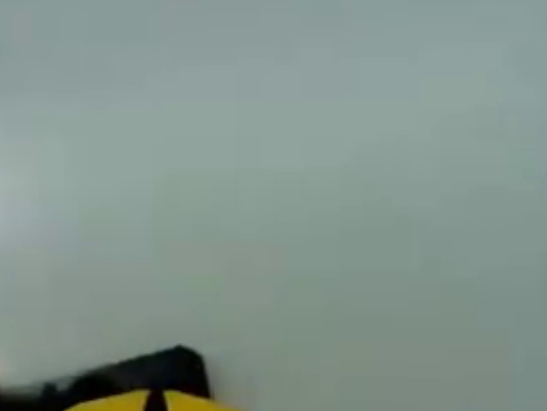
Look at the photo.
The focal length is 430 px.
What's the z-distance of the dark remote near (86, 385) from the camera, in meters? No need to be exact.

0.14 meters

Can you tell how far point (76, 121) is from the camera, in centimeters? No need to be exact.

19 centimeters

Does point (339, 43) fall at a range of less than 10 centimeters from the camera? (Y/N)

N

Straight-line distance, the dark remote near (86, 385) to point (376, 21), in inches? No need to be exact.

7 inches

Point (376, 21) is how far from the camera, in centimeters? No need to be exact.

14 centimeters

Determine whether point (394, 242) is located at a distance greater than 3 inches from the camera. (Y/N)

Y

